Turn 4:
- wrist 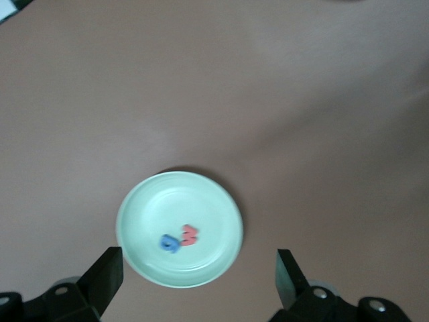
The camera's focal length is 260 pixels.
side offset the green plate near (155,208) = Left by 92 millimeters.
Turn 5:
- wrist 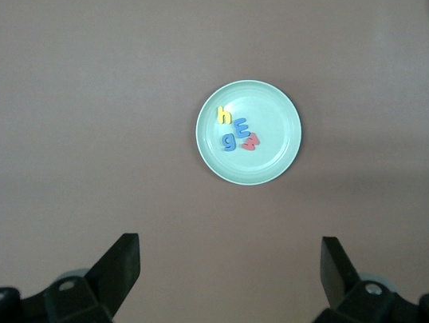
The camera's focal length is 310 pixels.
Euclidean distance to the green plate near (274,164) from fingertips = 442 millimeters.
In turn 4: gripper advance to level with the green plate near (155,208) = 264 millimeters.
